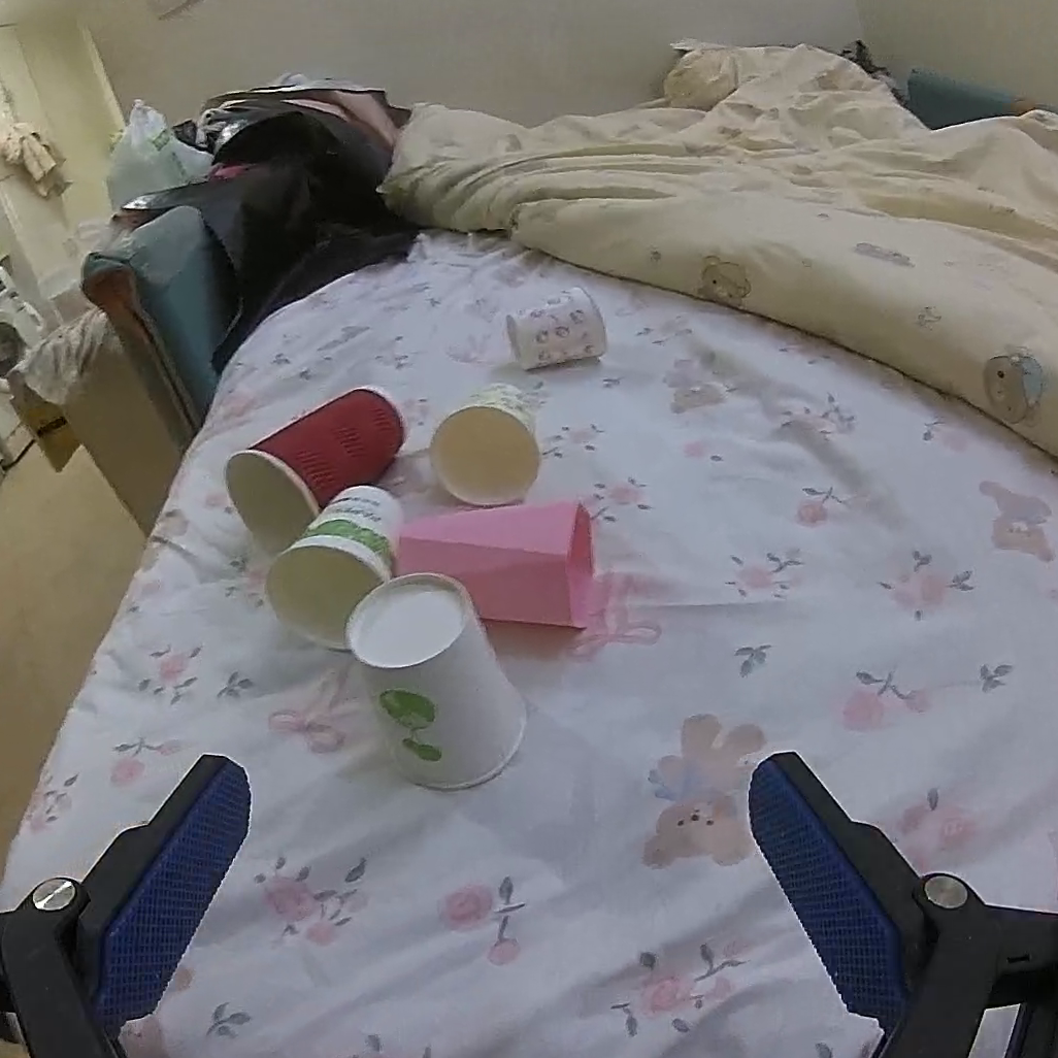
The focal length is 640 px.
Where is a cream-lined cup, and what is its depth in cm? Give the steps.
Position in the image: (487, 448)
Opposite edges: (430, 459), (536, 437)
Apparent span = sqrt((536 - 430)^2 + (459 - 437)^2) = 108 px
True span: about 7.1 cm
Depth = focal length * true span / apparent span = 640 * 7.1 / 108 = 42.1 cm
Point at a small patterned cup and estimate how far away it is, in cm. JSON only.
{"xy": [557, 328], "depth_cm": 50.9}
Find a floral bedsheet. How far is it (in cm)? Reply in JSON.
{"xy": [833, 619], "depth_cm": 30.0}
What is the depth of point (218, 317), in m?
0.659
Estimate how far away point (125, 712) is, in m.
0.342
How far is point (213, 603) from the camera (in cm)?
40.5
